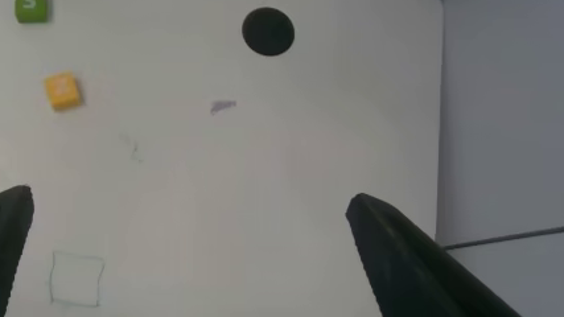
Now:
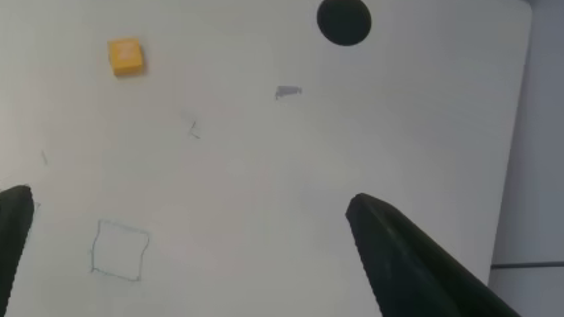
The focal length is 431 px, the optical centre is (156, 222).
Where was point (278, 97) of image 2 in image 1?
[213, 112]
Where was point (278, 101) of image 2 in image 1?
[214, 115]
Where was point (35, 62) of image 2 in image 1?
out of view
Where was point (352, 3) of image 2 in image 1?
[274, 15]
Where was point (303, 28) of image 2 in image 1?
[230, 44]
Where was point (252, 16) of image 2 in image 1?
[181, 38]
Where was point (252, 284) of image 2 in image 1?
[209, 295]
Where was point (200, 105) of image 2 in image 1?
[139, 128]
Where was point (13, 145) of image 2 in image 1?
out of view
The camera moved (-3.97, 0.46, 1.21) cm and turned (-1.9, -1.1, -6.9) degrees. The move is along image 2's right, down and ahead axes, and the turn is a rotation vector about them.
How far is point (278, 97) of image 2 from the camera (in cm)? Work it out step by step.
Match in image 1: (213, 112)
Lens distortion: small
Corrected for the turn = (213, 112) rotated by (1.9, 1.1, 6.9) degrees = (236, 105)
Parallax in x = 236 - 278 = -42 px
Pixels from centre = 236 - 156 = 80 px
Depth = (focal length * move right - pixels from centre * move ahead) / parallax = (431 * (-3.97) - 80 * 1.21) / (-42) = (-1711.07 - 96.8) / (-42) = -1807.87 / (-42) = 43.0 cm
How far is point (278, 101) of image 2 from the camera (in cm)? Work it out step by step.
Match in image 1: (214, 115)
Lens distortion: small
Corrected for the turn = (214, 115) rotated by (1.9, 1.1, 6.9) degrees = (236, 108)
Parallax in x = 236 - 278 = -42 px
Pixels from centre = 236 - 156 = 80 px
Depth = (focal length * move right - pixels from centre * move ahead) / parallax = (431 * (-3.97) - 80 * 1.21) / (-42) = (-1711.07 - 96.8) / (-42) = -1807.87 / (-42) = 43.0 cm
